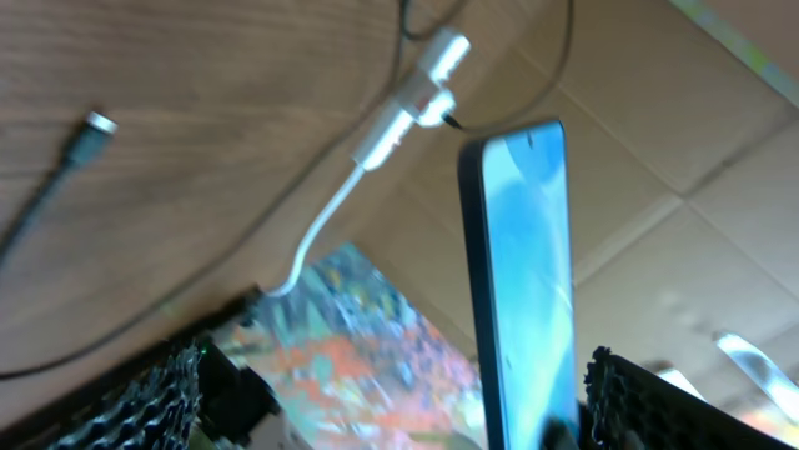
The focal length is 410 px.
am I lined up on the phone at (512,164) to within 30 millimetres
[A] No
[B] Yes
[A] No
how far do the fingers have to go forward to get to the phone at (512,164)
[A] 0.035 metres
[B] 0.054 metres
[B] 0.054 metres
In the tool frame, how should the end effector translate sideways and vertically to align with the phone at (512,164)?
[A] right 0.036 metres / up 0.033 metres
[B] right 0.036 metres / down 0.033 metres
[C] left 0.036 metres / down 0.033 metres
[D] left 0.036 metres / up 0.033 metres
[A] right 0.036 metres / up 0.033 metres
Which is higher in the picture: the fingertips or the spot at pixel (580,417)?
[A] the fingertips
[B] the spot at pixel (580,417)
[A] the fingertips
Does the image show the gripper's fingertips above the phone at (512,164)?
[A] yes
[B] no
[B] no
